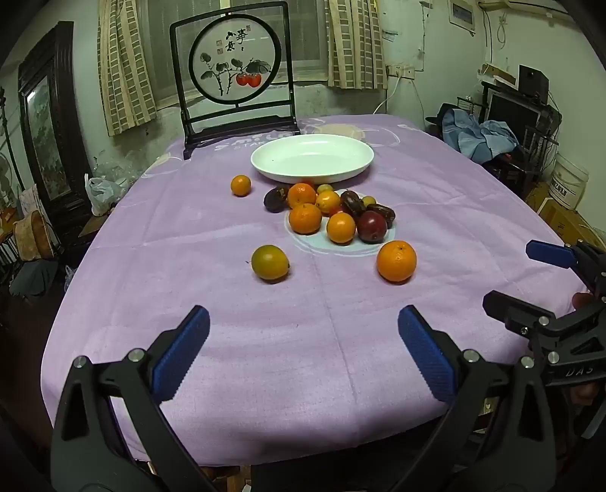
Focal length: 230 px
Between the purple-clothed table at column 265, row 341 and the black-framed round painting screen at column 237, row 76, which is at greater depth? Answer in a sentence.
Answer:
Out of the purple-clothed table at column 265, row 341 and the black-framed round painting screen at column 237, row 76, the one further from the camera is the black-framed round painting screen.
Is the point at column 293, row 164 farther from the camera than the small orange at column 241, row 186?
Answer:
yes
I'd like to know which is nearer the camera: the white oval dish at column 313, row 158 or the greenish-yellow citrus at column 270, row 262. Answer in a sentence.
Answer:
Comparing the white oval dish at column 313, row 158 with the greenish-yellow citrus at column 270, row 262, the nearer to the camera is the greenish-yellow citrus.
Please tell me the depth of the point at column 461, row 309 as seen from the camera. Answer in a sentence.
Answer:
The point at column 461, row 309 lies at roughly 20 cm from the camera.
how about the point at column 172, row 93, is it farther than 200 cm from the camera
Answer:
no
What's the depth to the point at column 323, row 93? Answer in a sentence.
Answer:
The distance between the lens and the point at column 323, row 93 is 114 cm.
